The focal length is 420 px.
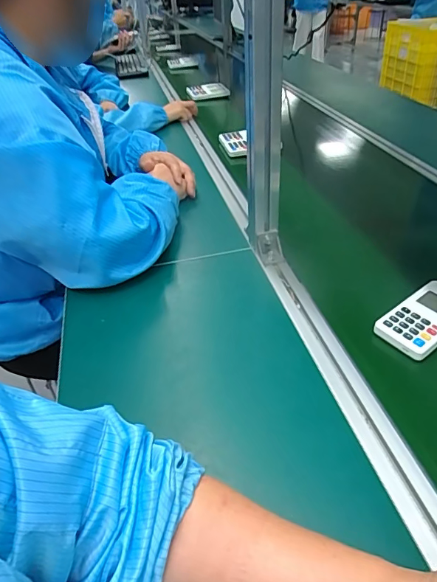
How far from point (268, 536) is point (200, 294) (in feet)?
1.20

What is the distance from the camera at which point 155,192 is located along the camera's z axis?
0.74 metres

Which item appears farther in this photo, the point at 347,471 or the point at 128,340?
the point at 128,340

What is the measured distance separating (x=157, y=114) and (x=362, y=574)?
1.22 meters

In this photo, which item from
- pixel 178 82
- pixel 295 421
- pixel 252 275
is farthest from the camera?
pixel 178 82

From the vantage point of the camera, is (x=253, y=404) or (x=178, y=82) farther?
(x=178, y=82)

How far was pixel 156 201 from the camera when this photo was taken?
71.8 cm

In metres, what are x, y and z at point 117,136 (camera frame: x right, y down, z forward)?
(-0.235, -0.362, 0.986)

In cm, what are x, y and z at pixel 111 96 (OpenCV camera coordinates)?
(-36.0, -66.4, 143.4)

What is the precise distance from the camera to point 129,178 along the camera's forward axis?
29.50 inches

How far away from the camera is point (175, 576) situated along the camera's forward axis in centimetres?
29.7

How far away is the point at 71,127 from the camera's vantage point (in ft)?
1.95

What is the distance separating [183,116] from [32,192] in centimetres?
86.3

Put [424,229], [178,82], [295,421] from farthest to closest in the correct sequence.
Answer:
[178,82]
[424,229]
[295,421]

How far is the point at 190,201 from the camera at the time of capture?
34.76 inches

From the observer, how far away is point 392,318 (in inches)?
21.28

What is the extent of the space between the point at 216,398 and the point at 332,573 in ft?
0.70

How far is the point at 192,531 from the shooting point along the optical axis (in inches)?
12.16

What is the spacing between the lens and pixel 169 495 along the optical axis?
306mm

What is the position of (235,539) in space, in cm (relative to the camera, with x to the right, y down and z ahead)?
(1.2, 17.6, 30.9)

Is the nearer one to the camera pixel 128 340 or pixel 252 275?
pixel 128 340

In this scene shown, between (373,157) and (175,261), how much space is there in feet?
2.30

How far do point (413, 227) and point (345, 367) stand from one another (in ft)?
1.96
